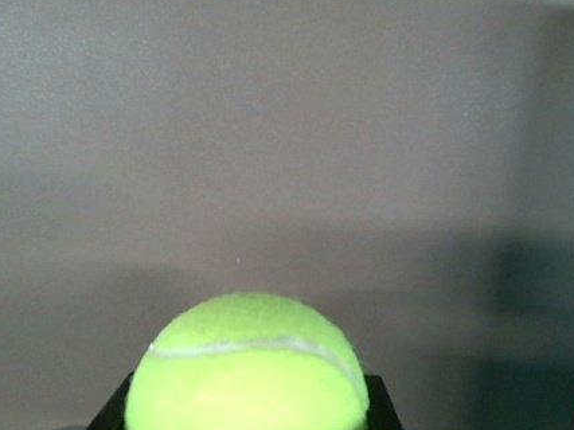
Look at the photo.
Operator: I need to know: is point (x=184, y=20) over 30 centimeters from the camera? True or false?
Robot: false
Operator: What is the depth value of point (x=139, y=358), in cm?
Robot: 21.8 centimeters
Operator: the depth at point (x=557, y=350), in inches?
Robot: 8.8 inches
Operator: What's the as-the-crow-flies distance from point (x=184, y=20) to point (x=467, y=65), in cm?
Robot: 11.4 centimeters
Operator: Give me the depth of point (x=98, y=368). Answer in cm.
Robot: 21.8 centimeters
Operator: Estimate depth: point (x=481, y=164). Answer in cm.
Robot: 21.3 centimeters
